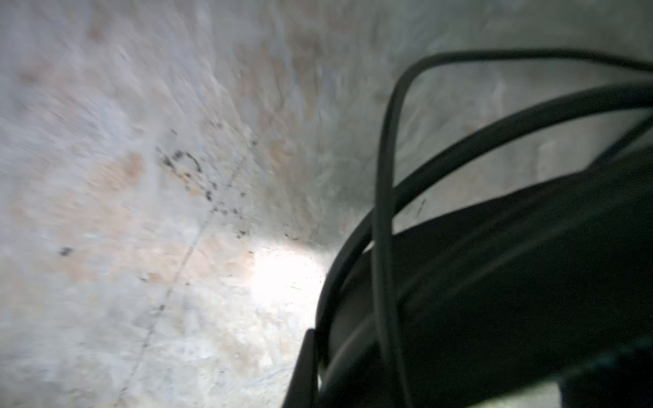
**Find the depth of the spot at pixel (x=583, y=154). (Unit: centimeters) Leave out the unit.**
11.2

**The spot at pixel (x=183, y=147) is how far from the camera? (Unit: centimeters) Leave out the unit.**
12.1

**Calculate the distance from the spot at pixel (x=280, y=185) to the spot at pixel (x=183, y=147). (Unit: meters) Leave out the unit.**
0.054

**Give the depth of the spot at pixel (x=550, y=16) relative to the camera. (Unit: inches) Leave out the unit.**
3.9

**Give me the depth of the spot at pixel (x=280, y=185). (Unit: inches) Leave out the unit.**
4.8

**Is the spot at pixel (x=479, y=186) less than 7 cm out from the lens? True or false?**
false

